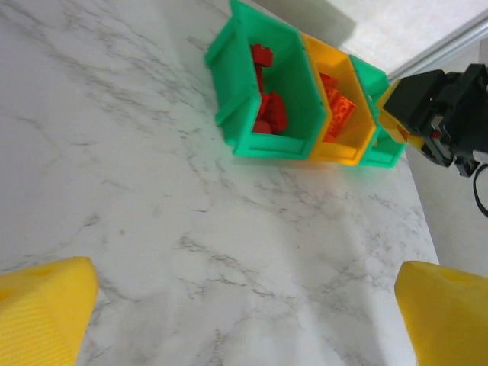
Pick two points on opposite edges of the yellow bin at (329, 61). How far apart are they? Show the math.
Physical size ~ 18.4 cm
Opposite edges: (337, 50), (343, 163)
Size in the image = sqrt((343 - 337)**2 + (163 - 50)**2) = 113 px
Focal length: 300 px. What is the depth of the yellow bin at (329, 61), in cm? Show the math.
Distance from the camera = focal length * physical size / size in the image = 300 * 18.4 / 113 = 48.8 cm
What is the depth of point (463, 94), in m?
0.245
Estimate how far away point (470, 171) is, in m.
0.295
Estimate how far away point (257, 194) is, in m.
0.371
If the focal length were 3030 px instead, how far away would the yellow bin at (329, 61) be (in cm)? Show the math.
Distance from the camera = focal length * physical size / size in the image = 3030 * 18.4 / 113 = 493.4 cm
